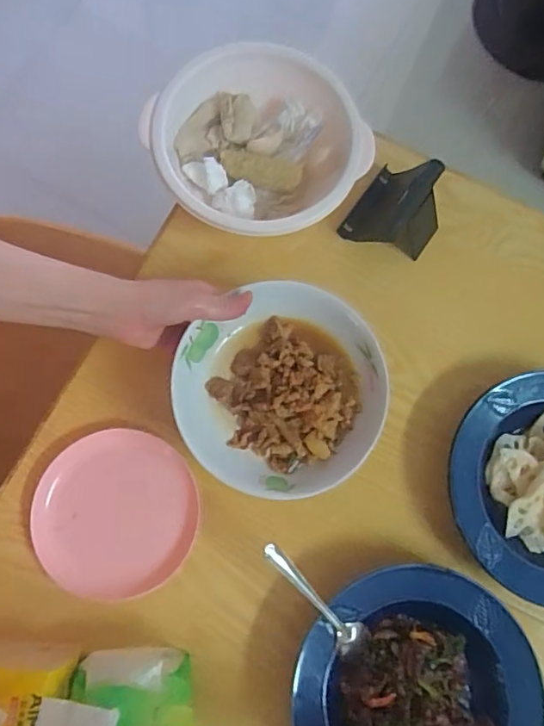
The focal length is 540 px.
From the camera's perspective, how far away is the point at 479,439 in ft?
1.692

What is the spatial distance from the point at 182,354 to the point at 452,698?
1.211 ft

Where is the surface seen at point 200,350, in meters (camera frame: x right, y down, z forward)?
(-0.062, -0.011, 0.468)

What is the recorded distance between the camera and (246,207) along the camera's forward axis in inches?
21.97

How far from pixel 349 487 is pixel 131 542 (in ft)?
0.701

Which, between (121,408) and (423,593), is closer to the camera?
(423,593)

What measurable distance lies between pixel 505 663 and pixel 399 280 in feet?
1.223

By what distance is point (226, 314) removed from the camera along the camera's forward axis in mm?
451

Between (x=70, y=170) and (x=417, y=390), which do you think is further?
(x=70, y=170)

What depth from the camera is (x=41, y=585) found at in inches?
19.66

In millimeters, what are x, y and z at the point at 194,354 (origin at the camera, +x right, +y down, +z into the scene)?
(-67, -8, 464)

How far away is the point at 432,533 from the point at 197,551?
0.728 feet

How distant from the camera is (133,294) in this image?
1.426 ft

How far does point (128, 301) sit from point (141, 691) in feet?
0.992

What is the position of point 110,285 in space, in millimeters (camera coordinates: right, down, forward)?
(-128, -62, 427)

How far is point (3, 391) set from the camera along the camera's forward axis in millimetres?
951

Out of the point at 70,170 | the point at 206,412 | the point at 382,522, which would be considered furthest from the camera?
the point at 70,170

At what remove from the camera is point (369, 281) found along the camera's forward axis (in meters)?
0.586

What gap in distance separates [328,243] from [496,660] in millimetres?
422

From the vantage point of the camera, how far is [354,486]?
20.77 inches

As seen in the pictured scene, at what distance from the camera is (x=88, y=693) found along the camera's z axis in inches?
16.55

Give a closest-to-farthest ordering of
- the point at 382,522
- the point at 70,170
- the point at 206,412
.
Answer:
1. the point at 206,412
2. the point at 382,522
3. the point at 70,170

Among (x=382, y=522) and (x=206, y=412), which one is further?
(x=382, y=522)
